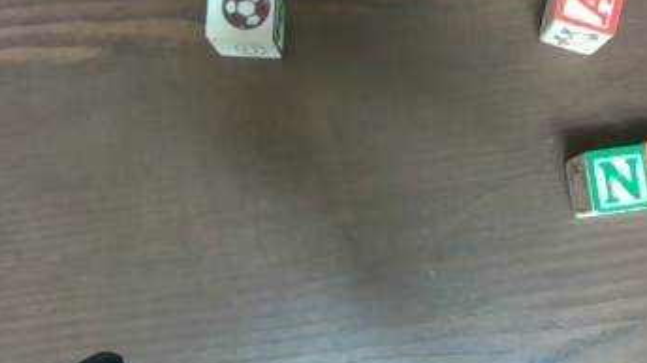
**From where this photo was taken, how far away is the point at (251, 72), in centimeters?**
31.6

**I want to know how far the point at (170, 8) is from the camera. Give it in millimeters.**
322

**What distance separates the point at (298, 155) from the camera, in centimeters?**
30.9

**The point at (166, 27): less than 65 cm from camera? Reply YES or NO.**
YES

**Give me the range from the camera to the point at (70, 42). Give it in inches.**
12.8

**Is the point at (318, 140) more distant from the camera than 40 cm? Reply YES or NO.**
NO

